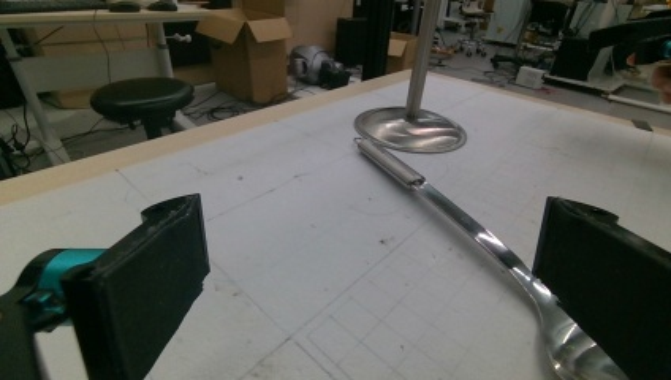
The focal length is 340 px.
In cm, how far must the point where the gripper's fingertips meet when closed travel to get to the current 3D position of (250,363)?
12.0

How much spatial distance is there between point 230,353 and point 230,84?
236.3cm

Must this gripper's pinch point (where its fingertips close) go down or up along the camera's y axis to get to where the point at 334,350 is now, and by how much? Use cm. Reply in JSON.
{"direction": "down", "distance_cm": 8.1}

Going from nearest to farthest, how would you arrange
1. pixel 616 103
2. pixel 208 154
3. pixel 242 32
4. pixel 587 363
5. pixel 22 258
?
pixel 587 363
pixel 22 258
pixel 208 154
pixel 242 32
pixel 616 103

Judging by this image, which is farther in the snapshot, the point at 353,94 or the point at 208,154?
the point at 353,94

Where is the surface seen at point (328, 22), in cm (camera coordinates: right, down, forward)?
(-5.8, -132.3, 271.0)

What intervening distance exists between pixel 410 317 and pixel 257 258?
0.111m

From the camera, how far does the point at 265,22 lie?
198.3 cm

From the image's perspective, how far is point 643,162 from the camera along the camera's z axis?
1.373ft

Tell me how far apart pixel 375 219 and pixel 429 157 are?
14.3 centimetres

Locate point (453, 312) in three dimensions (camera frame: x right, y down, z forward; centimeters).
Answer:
(7.4, 7.7, 21.5)

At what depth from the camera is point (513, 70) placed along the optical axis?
3291 mm

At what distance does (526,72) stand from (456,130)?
3027mm

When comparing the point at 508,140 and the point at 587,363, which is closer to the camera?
the point at 587,363

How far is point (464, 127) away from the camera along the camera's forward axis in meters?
0.482

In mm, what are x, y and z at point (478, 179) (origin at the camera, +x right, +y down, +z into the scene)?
(150, -11, 359)

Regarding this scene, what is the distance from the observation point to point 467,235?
268mm

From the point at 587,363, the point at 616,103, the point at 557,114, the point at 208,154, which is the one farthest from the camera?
the point at 616,103

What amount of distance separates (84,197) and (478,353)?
0.326 m

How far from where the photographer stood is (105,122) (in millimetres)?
1846

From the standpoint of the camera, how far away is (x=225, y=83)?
2.341m

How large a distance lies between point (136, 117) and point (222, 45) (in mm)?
1352

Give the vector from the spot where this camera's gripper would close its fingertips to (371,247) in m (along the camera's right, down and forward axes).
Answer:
(0.017, 0.036, 0.148)

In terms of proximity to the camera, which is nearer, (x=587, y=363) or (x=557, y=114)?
(x=587, y=363)

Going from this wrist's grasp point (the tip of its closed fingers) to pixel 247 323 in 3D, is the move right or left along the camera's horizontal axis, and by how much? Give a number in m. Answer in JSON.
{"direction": "left", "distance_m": 0.061}

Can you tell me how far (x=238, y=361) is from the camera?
0.592 ft

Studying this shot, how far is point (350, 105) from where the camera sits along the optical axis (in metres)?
0.530
